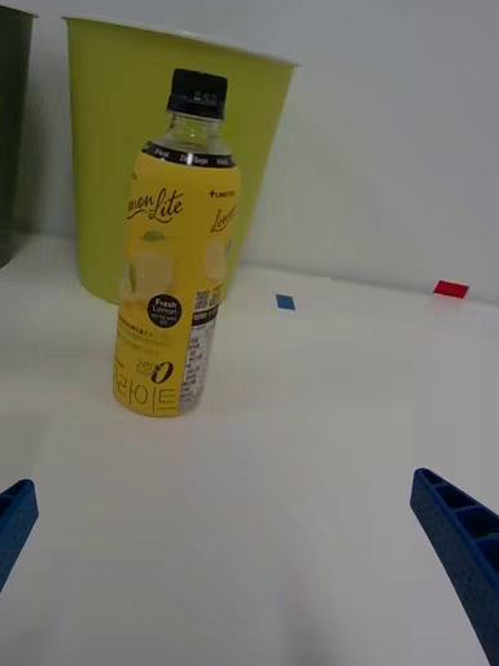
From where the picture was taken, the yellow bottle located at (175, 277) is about 28.6 cm away.
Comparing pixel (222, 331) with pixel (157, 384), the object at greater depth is pixel (222, 331).
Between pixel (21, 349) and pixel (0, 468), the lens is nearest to pixel (0, 468).
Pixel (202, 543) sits 25.5 cm from the camera.
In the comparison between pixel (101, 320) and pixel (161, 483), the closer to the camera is pixel (161, 483).
